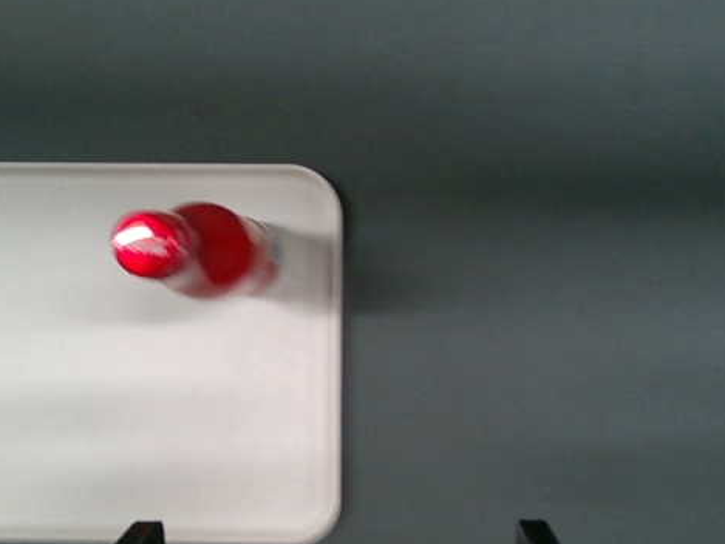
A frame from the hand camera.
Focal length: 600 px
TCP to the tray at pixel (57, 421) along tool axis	26 centimetres
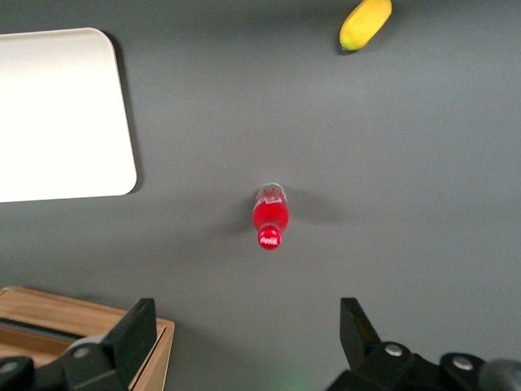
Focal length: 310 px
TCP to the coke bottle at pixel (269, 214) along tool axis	26 centimetres
